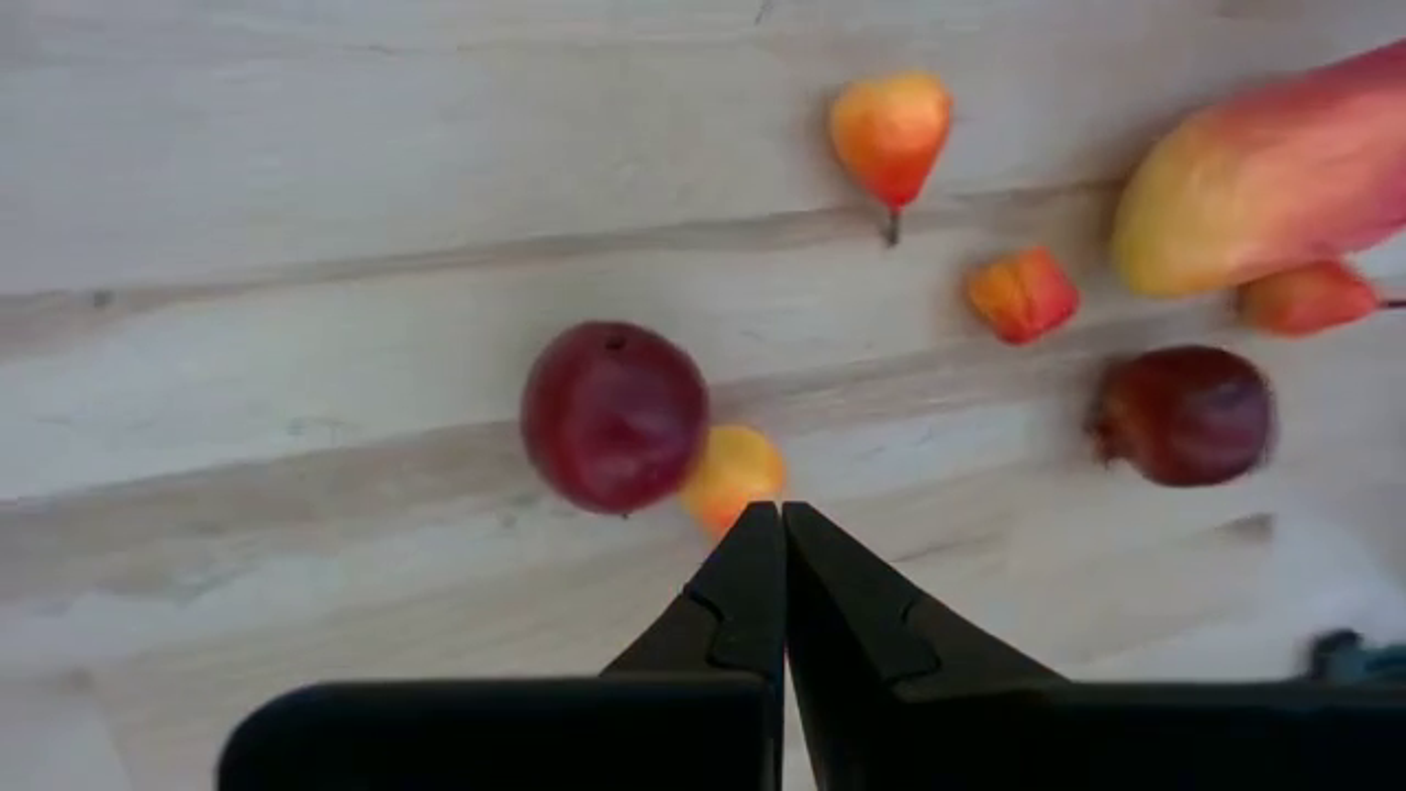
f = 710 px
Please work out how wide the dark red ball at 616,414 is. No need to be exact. 4 cm
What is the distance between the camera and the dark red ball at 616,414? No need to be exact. 17 cm
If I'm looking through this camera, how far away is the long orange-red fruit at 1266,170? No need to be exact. 19 cm
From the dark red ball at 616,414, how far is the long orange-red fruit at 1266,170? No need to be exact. 19 cm
